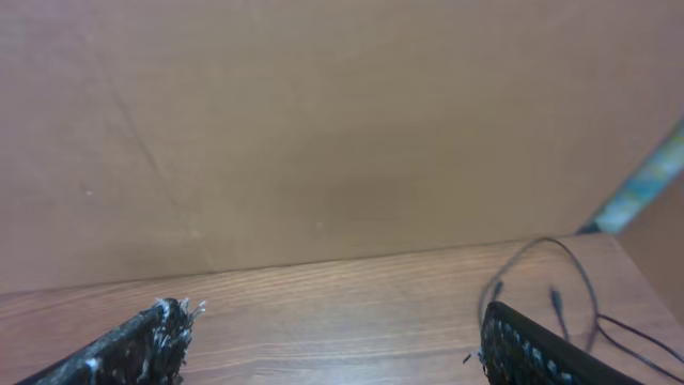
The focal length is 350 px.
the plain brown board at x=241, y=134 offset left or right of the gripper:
11.5 centimetres to the left
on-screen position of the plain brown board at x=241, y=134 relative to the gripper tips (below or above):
above
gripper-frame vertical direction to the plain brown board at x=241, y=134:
down
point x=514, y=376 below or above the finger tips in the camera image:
below
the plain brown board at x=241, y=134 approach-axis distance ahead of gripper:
31.8 centimetres
